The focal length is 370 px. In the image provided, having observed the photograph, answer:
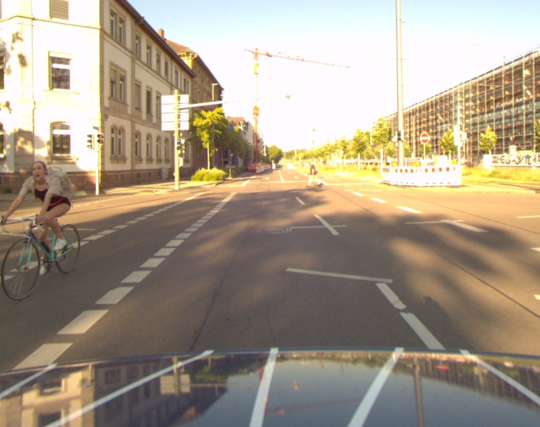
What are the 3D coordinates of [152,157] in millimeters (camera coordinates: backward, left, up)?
(-30434, 9710, 4767)

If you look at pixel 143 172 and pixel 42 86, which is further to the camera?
pixel 143 172

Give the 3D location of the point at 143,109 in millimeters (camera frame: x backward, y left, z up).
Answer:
(-28016, 9792, 8146)

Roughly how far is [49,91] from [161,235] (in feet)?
52.9

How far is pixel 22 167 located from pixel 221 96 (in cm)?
4785

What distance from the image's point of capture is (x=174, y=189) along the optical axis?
75.7ft

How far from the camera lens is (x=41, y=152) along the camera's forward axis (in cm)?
1976

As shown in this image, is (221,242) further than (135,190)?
No

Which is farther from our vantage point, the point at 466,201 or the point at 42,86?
the point at 42,86

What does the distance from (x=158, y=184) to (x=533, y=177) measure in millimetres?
27650

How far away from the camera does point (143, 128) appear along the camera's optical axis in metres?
28.1

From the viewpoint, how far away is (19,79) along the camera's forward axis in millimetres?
18659

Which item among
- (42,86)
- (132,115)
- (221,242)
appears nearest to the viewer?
(221,242)

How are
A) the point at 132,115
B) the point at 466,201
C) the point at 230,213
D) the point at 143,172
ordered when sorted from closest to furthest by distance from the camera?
1. the point at 230,213
2. the point at 466,201
3. the point at 132,115
4. the point at 143,172

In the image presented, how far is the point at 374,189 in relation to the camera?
19625 millimetres

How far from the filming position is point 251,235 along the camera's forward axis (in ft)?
27.9

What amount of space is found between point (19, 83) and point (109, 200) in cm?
847

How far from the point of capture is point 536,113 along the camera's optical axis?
2446 inches

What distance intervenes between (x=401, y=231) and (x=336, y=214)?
10.0ft

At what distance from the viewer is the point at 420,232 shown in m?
8.15

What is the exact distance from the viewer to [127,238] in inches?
331

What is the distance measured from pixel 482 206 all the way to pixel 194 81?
3900 cm

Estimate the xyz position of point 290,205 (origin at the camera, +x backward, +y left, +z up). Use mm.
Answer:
(-14003, -784, 355)
